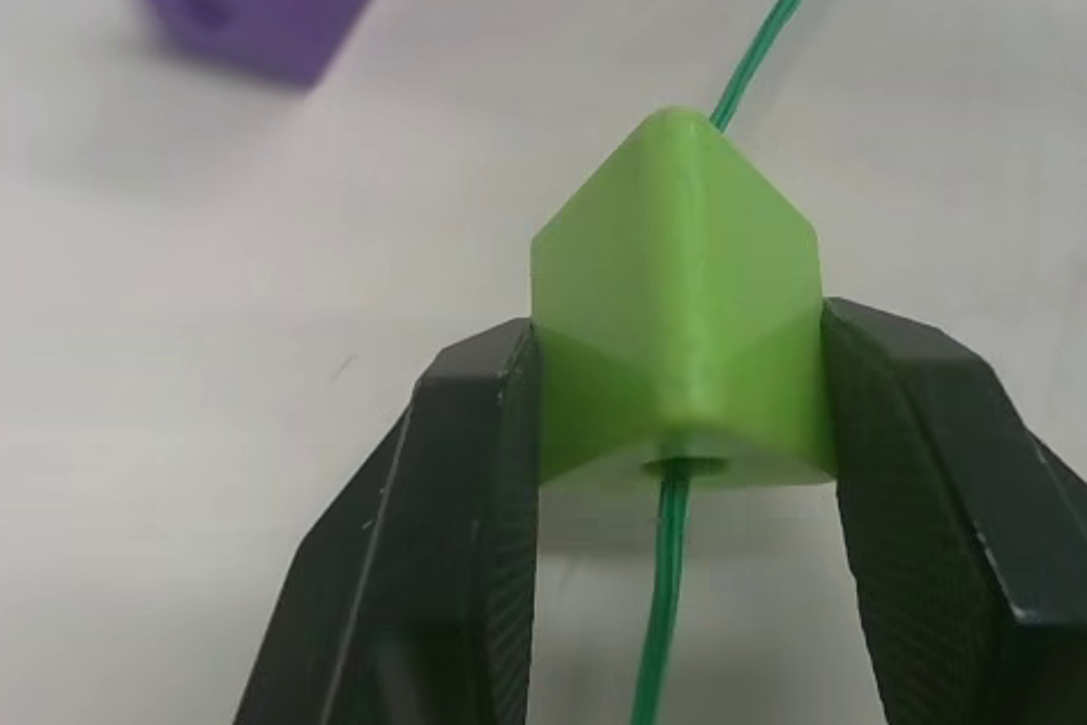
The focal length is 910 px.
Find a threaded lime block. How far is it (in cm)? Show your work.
Location: (680, 302)
Endpoints: (664, 111), (686, 463)
Apparent size = sqrt((686 - 664)^2 + (463 - 111)^2) = 353 px
Actual size ≈ 3.3 cm
Distance = focal length * actual size / apparent size = 910 * 3.3 / 353 = 8.5 cm
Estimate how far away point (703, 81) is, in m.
0.149
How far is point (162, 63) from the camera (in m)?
0.158
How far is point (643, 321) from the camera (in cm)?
8.1
